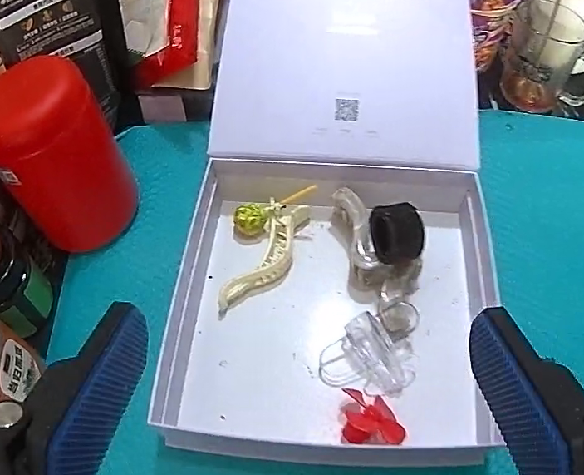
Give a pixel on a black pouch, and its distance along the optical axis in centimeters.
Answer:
(16, 2), 34.0 centimeters

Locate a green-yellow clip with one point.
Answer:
(250, 222)

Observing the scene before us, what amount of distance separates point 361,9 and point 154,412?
1.186 ft

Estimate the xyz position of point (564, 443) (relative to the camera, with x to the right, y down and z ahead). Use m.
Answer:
(0.044, 0.035, 0.071)

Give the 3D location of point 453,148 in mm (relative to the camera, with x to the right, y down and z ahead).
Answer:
(130, -70, 391)

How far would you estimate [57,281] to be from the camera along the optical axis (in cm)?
41.5

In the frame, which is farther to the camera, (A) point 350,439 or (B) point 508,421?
(A) point 350,439

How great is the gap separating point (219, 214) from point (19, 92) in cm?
19.7

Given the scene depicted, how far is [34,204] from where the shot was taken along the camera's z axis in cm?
36.5

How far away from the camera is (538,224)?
42.1 centimetres

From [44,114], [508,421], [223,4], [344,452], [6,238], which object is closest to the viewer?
[508,421]

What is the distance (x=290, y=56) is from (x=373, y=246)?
0.572 ft

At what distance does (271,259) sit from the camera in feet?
1.299

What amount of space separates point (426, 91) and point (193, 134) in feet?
0.743

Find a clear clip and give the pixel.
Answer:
(369, 351)

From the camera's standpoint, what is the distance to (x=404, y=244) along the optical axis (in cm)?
34.4

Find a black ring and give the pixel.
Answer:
(395,232)

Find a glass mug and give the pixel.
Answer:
(543, 56)

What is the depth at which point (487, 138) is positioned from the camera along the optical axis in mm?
468

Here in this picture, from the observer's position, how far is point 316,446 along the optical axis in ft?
0.927

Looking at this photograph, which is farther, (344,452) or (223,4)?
(223,4)

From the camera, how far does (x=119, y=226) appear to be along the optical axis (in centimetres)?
42.7

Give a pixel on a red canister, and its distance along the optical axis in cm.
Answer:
[53,151], 33.4 cm
